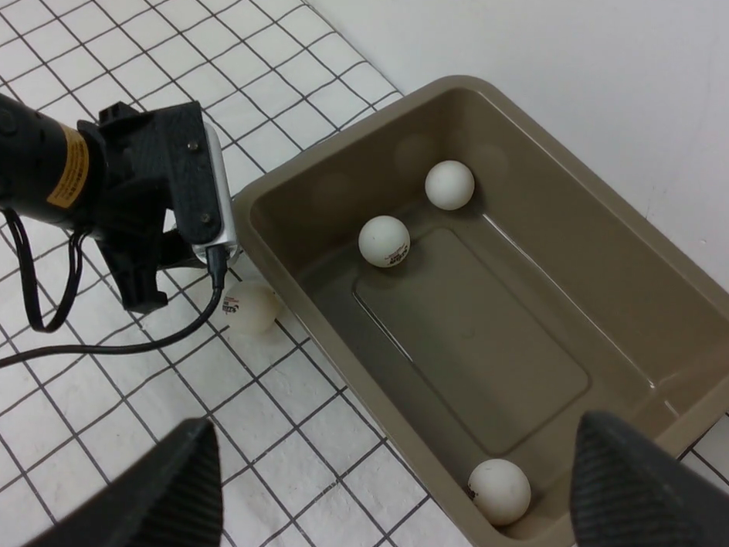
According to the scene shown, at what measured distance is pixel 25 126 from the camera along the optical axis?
350 mm

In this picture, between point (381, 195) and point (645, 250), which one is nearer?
point (645, 250)

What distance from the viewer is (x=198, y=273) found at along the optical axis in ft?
1.83

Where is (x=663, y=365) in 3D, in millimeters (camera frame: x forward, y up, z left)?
(500, -66, -214)

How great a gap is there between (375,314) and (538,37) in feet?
0.76

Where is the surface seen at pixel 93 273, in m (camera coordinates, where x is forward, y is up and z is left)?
(0.558, 0.000, 0.213)

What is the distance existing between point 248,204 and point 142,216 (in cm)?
8.6

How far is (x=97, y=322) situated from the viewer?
1.755 feet

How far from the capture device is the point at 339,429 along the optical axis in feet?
1.62

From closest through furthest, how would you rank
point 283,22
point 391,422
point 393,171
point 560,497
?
point 391,422 < point 560,497 < point 393,171 < point 283,22

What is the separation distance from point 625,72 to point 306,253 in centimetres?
26.2

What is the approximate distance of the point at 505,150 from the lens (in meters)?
0.54

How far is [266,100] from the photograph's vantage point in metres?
0.66

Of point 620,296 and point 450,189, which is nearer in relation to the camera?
point 620,296

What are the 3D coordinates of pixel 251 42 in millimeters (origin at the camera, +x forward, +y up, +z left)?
(707, 231, 113)

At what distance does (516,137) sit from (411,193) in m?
0.10

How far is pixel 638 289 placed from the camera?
1.606 feet

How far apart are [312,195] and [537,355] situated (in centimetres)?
20.7

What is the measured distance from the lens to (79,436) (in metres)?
0.49

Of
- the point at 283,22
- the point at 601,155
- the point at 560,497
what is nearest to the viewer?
the point at 560,497

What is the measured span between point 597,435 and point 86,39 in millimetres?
720

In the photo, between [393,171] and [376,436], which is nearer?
[376,436]

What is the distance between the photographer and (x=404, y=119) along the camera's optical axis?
528mm
